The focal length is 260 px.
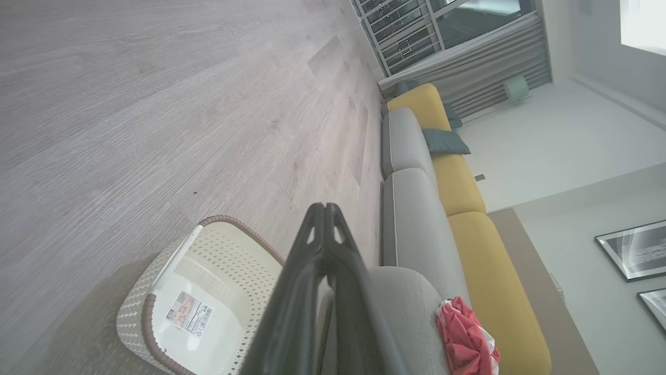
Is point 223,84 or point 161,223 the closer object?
point 161,223

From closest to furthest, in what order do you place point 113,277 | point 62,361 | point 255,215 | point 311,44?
1. point 62,361
2. point 113,277
3. point 255,215
4. point 311,44

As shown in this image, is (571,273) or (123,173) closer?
(123,173)

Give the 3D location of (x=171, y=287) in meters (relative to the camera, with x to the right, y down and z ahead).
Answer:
(-0.294, 0.199, 0.461)

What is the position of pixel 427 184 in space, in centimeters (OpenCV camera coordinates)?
(69.5, 3.9, 182.3)

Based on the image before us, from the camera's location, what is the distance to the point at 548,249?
91.84 inches

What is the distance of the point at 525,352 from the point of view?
1.247m

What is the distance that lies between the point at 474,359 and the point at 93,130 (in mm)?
918

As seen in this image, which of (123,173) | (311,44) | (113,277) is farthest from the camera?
(311,44)

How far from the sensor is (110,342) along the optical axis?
1.206ft

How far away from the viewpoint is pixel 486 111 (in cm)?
400.2

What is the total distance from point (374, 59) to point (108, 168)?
400.5cm

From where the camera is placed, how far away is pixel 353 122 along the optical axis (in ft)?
6.542

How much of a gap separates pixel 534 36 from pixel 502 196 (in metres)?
2.558

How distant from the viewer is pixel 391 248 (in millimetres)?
1460

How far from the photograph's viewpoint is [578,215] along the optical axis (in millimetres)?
2446

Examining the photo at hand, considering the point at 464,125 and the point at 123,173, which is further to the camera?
the point at 464,125

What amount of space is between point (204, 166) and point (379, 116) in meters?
2.657

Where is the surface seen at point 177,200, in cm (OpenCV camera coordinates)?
(-33.0, 4.6, 54.3)

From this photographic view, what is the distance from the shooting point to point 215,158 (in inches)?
26.53

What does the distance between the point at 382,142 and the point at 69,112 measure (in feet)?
8.021

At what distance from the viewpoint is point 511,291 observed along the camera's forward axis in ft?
4.931

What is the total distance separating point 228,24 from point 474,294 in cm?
194.5
